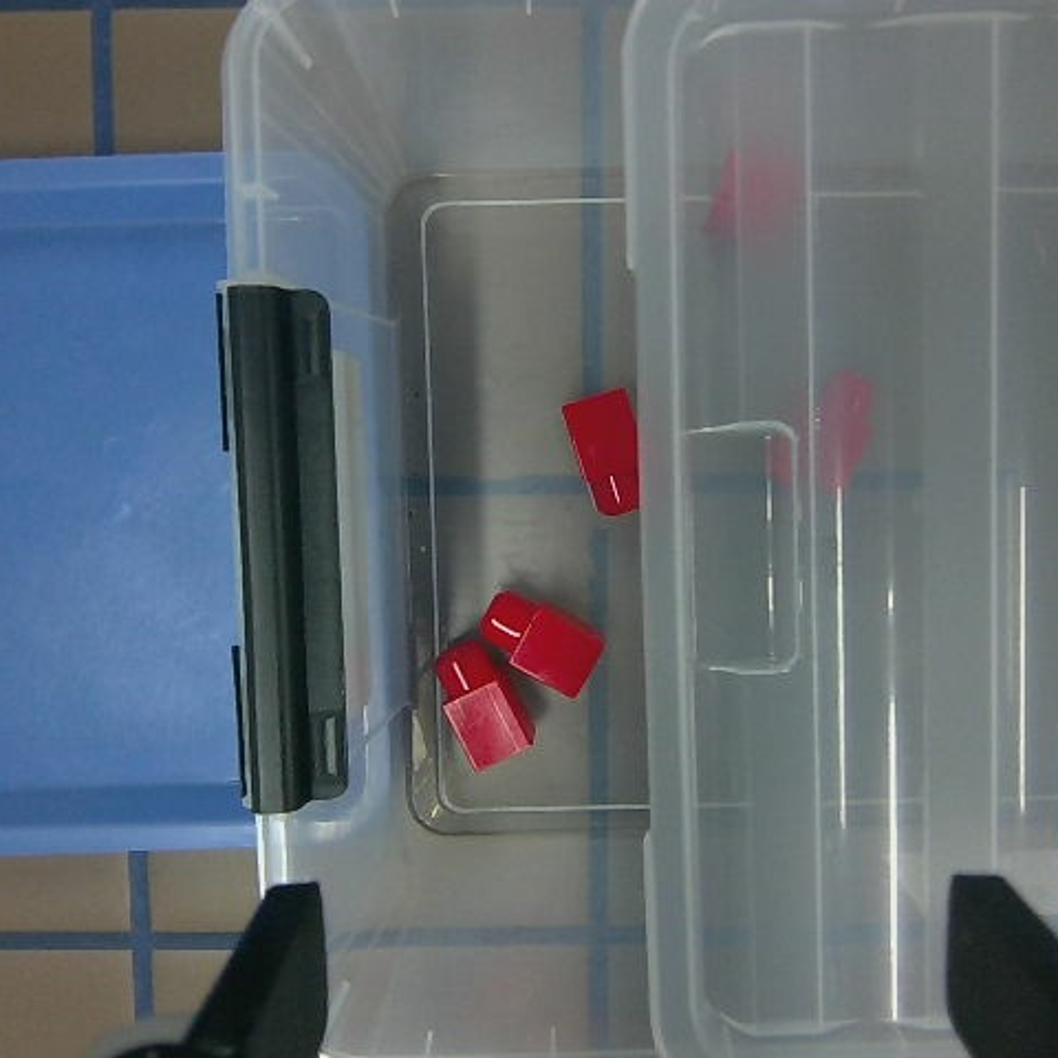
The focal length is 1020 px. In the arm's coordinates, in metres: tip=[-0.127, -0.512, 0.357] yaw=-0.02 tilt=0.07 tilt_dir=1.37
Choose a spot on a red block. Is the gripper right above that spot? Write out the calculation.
Red block: pixel (552, 649)
Going straight down, the gripper lands at: (574, 622)
Gap right in the picture ≈ -0.011 m
Gap up in the picture ≈ -0.011 m
Picture right, in the arm's axes = (cos(yaw), sin(yaw)) = (cos(-0.02), sin(-0.02)) = (1.000, -0.020)
Picture up, in the arm's axes = (-sin(yaw), cos(yaw)) = (0.020, 1.000)
Move = gap right × picture right + gap up × picture up = -0.011 × (1.000, -0.020) + (-0.011) × (0.020, 1.000) = (-0.011, -0.011) m
Goal = tip + move = (-0.127, -0.512) + (-0.011, -0.011) = (-0.138, -0.523) m
Length of the move = √((-0.011)² + (-0.011)²) = 0.016 m
Lined up (within 0.02 m)? 0.016 < 0.02, so yes
